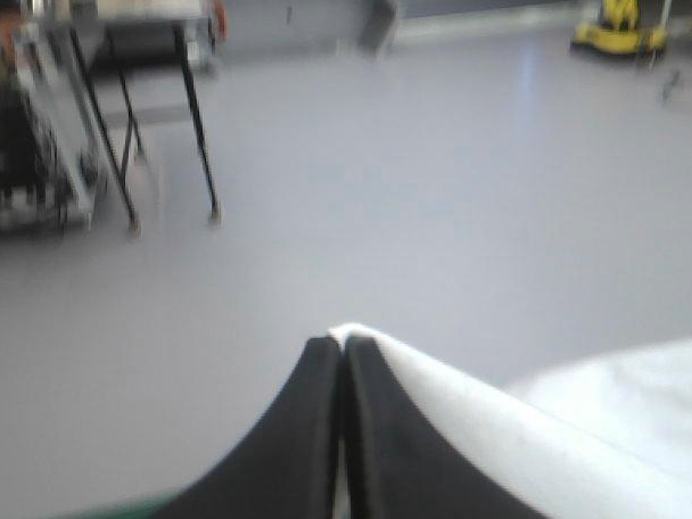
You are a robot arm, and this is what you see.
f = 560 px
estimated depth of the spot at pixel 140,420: 1.31 m.
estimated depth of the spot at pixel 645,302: 1.47 m.
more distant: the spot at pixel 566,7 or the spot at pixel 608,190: The spot at pixel 566,7.
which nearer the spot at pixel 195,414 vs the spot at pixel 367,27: The spot at pixel 195,414.
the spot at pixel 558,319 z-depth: 1.45 m.
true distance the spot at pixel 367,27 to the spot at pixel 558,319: 2.86 m.
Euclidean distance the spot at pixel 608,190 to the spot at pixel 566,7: 2.48 m.
